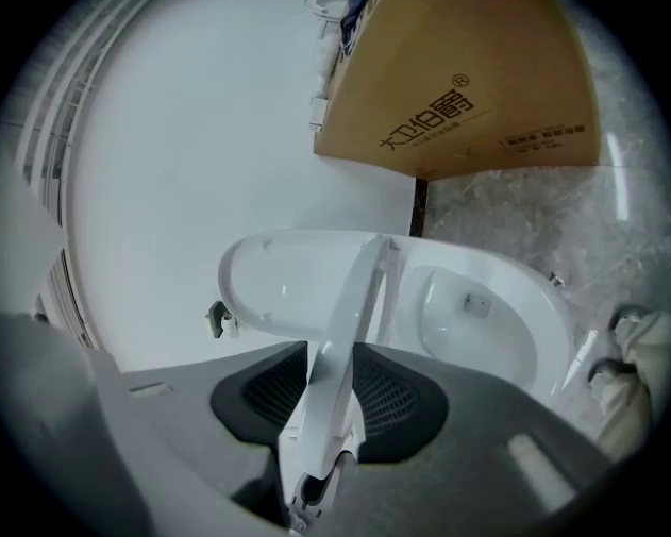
- Verify: point (x=305, y=179) has smaller depth from the camera than point (x=308, y=278). Answer yes or no.
= No
- Would point (x=282, y=298) be more than 120 cm from the camera in this shot? Answer yes or no.
= No
- Less than 100 cm between the lens and point (x=279, y=193)? Answer yes or no.
= Yes
- Looking at this photo, would you say point (x=262, y=202) is nearer to the camera than point (x=406, y=322)? Answer yes or no.
= No
- What depth does the camera see point (x=379, y=149) at, in centimeters? Digits only.
= 51.0
- How far is point (x=262, y=202) away from point (x=379, y=149), in centimeters? Digits only.
= 52.3
